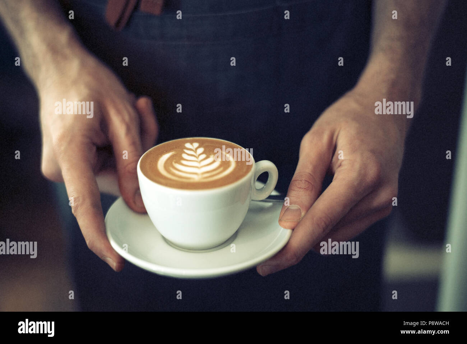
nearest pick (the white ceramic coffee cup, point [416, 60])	white ceramic coffee cup
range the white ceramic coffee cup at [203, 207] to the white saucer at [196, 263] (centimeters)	4.8
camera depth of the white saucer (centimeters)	40.2
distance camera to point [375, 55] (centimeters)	53.2
